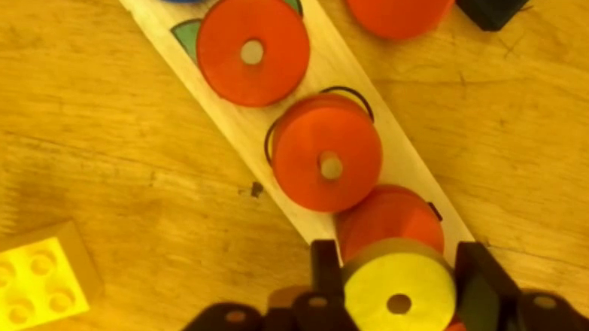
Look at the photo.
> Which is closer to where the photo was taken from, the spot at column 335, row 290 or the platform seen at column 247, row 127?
spot at column 335, row 290
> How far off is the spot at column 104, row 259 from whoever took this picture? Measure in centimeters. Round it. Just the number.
22
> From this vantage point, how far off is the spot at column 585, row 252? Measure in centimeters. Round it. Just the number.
23
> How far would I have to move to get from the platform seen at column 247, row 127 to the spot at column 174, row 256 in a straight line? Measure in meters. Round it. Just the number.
0.06
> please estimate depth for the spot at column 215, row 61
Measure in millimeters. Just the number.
180
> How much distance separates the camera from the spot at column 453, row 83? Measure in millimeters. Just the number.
208
